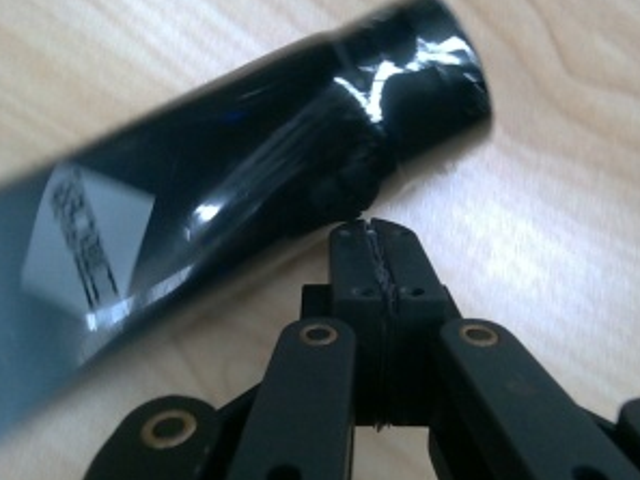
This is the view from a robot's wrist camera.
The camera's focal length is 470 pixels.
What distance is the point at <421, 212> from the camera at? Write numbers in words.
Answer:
thirteen centimetres
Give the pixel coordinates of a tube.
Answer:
<197, 242>
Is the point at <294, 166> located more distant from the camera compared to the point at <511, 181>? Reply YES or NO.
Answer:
NO
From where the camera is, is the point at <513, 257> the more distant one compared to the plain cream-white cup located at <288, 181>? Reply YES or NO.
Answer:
not in frame
